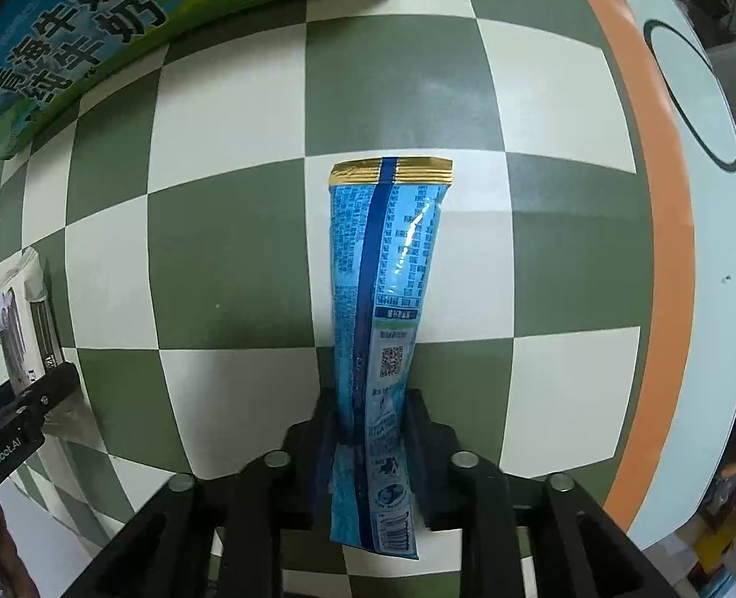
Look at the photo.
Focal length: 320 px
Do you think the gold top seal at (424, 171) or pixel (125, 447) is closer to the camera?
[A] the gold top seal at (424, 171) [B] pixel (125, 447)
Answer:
A
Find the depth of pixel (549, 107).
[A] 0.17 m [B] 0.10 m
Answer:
B
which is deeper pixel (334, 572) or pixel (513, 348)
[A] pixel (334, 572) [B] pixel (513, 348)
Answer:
A
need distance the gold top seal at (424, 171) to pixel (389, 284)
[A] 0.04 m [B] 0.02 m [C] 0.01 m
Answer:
A
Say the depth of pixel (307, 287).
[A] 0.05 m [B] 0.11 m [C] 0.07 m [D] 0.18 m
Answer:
B
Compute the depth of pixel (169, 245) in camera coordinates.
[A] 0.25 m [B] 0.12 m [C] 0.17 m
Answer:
B
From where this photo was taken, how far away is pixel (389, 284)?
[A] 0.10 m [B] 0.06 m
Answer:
A
